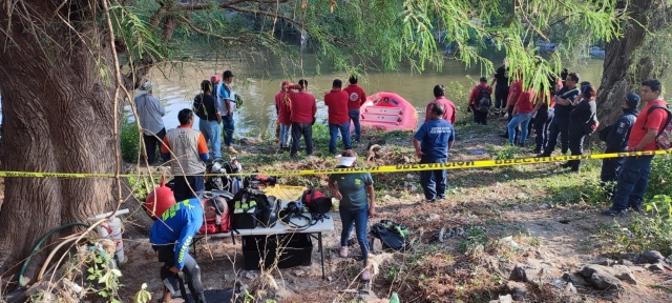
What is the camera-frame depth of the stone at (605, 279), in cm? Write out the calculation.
Edges: (589, 278), (621, 284)
Real span parallel to the image plane ≈ 26.4 cm
Span in the image = √((621 − 589)² + (284 − 278)²) = 33 px
Focal length ≈ 470 px
Depth = focal length × real span ÷ span in the image = 470 × 26.4 ÷ 33 = 376.0 cm
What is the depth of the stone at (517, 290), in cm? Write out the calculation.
Edges: (506, 290), (527, 290)
Real span parallel to the image plane ≈ 17.4 cm
Span in the image = 527 − 506 = 21 px
Depth = focal length × real span ÷ span in the image = 470 × 17.4 ÷ 21 = 389.4 cm
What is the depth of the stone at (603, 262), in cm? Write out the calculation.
Edges: (594, 259), (615, 263)
Real span parallel to the image plane ≈ 20.4 cm
Span in the image = √((615 − 594)² + (263 − 259)²) = 21 px
Depth = focal length × real span ÷ span in the image = 470 × 20.4 ÷ 21 = 456.6 cm
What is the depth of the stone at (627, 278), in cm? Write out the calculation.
Edges: (616, 275), (637, 283)
Real span parallel to the image plane ≈ 19.1 cm
Span in the image = √((637 − 616)² + (283 − 275)²) = 22 px
Depth = focal length × real span ÷ span in the image = 470 × 19.1 ÷ 22 = 408.0 cm
